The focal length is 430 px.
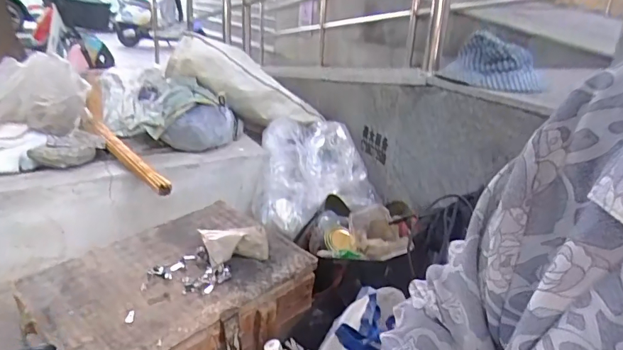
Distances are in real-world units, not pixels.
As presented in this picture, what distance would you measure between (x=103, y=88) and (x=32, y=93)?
20.8 cm

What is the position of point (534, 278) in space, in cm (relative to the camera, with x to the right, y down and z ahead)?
(13.4, 6.2, 25.6)

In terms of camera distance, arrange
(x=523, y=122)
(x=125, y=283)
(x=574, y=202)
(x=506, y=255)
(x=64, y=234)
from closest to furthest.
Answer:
(x=574, y=202) → (x=506, y=255) → (x=125, y=283) → (x=523, y=122) → (x=64, y=234)

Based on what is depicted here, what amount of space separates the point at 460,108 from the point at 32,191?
107.3 cm

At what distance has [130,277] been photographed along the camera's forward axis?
0.834 meters

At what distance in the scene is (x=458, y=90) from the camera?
3.289 feet

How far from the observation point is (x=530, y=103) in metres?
0.931

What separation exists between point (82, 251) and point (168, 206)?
274mm

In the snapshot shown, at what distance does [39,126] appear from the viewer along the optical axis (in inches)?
50.92

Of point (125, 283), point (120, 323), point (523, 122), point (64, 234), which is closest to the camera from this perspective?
point (120, 323)

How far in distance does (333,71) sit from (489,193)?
199.4cm

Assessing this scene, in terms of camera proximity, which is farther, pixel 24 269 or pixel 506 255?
pixel 24 269

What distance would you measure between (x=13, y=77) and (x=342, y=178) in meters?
0.966

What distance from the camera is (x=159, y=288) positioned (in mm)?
811

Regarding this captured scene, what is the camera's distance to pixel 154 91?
142.4 centimetres

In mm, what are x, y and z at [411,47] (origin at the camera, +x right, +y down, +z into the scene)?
(529, -675, 2248)

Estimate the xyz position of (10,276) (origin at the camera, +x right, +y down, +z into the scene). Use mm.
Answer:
(-810, 274, 1150)

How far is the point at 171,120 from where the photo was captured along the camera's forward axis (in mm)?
1183

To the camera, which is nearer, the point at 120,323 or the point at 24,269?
the point at 120,323

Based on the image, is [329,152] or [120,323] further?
[329,152]

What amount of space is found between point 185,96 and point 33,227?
1.741 feet

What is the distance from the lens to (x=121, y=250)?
89.7cm

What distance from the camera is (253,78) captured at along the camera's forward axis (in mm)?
1295
